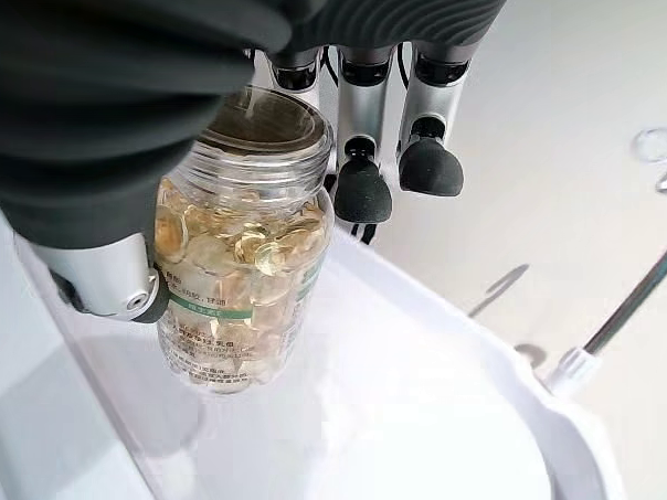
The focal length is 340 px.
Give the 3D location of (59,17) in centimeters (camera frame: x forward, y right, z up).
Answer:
(3.0, -2.5, 2.1)

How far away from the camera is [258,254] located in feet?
0.271

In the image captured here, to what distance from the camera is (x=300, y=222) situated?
0.287 ft

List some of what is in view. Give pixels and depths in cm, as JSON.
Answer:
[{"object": "bottle", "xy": [239, 256], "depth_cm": 8.1}]

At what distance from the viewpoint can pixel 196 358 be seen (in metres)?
0.099

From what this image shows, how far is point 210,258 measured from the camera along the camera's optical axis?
8.1cm

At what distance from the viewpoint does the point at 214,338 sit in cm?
9.5

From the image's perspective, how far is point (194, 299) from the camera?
87 millimetres

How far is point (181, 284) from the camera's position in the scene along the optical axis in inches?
3.31

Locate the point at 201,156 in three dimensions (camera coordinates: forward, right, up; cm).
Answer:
(7.4, -2.9, 2.1)

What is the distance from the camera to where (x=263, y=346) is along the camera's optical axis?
0.104 m
